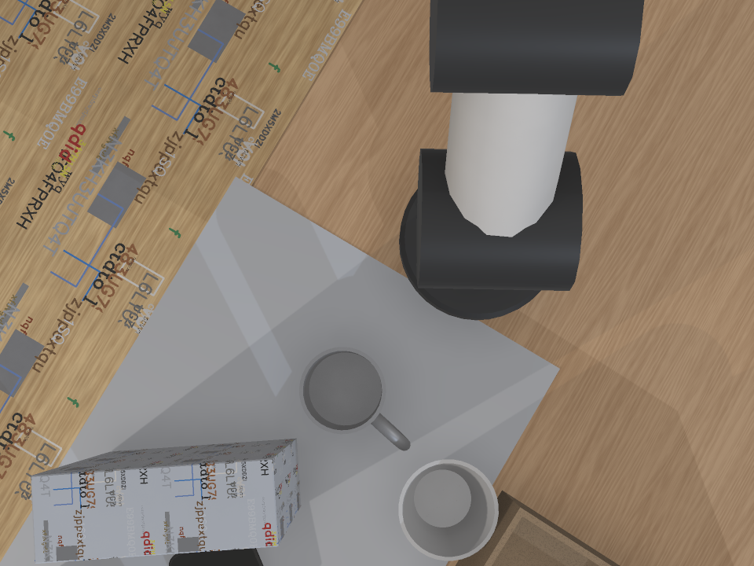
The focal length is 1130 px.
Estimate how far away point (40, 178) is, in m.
1.781
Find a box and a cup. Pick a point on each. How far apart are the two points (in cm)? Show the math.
Box: at (166, 501), depth ~ 72.8 cm
Cup: at (448, 509), depth ~ 94.3 cm
Difference in the image plane ~ 20.1 cm
Depth difference = 94.3 - 72.8 = 21.5 cm
Straight-line distance = sqrt(difference in the image plane**2 + depth difference**2) = sqrt(20.1**2 + 21.5**2) = 29.4 cm
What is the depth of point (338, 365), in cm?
95.2
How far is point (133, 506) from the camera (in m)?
0.728
